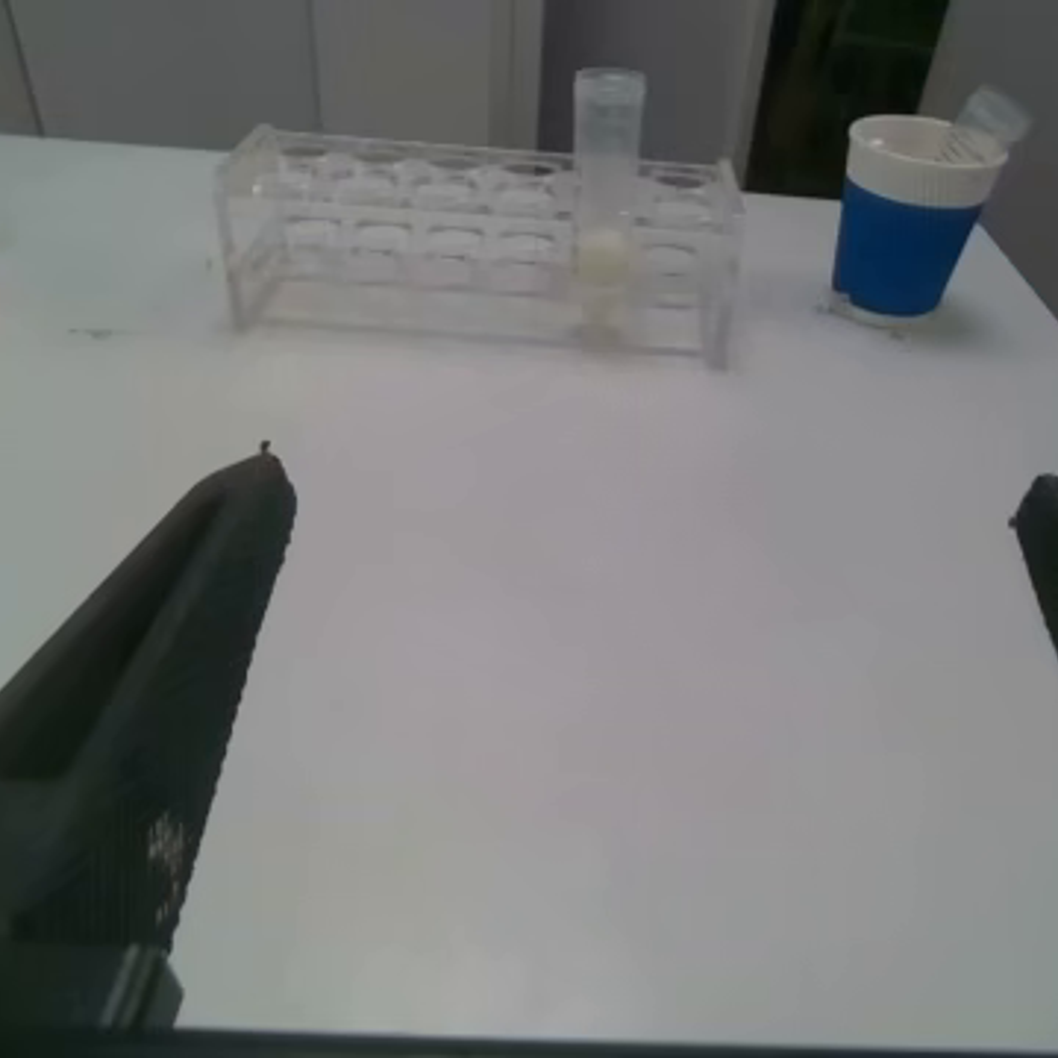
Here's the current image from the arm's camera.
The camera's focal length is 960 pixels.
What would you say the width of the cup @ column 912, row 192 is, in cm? 6.3
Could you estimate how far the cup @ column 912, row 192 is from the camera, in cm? 45.5
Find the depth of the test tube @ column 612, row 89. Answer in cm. 40.5
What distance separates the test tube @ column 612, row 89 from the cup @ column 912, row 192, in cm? 15.6
